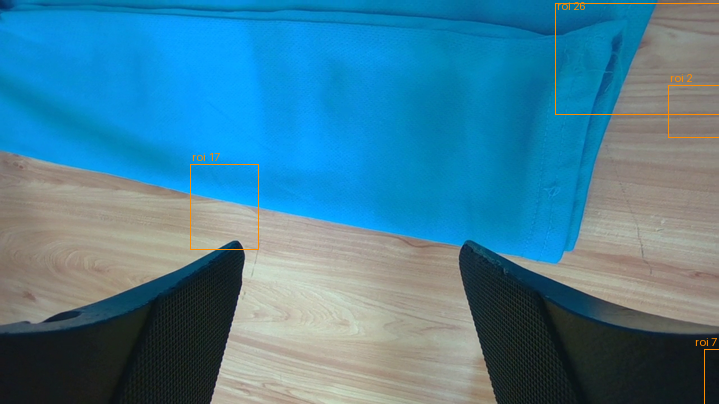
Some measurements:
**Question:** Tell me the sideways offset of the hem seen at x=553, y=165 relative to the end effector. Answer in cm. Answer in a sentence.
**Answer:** That's 10.4 cm right.

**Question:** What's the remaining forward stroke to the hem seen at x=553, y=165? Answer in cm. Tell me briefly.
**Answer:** Looks like 5.2 cm.

